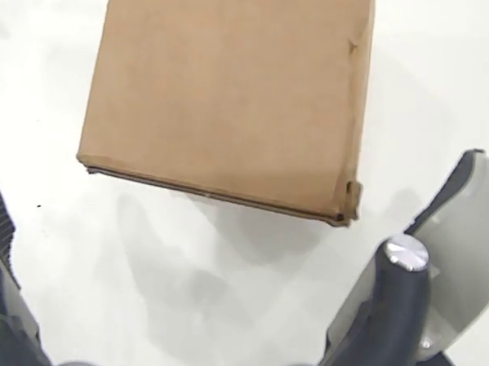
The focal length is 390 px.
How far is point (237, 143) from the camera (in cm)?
11.2
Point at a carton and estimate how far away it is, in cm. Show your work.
Position in the image: (230, 66)
Edges: (98, 51), (367, 76)
Span in the image = √((367 - 98)² + (76 - 51)²) = 270 px
Real span ≈ 8.4 cm
Depth = focal length × real span / span in the image = 390 × 8.4 / 270 = 12.1 cm
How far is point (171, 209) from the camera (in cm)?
19.7
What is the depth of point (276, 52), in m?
0.112
